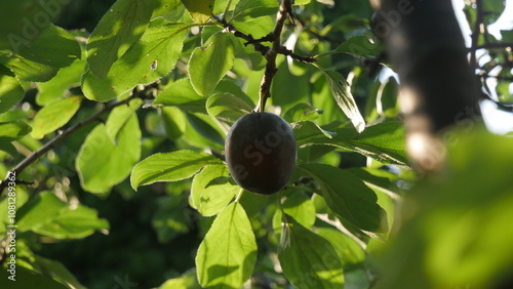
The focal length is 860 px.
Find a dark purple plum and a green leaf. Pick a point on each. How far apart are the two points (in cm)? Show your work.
Dark purple plum: at (261, 153), depth: about 45.7 cm
Green leaf: at (364, 141), depth: about 48.2 cm
Offset across the image: about 5.8 cm
Depth offset = 48.2 - 45.7 = 2.5 cm
Straight-line distance = sqrt(offset across the image^2 + depth offset^2) = sqrt(5.8^2 + 2.5^2) = 6.3 cm
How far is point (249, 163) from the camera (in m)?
0.46
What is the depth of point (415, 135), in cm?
26.9
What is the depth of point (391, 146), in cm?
47.9
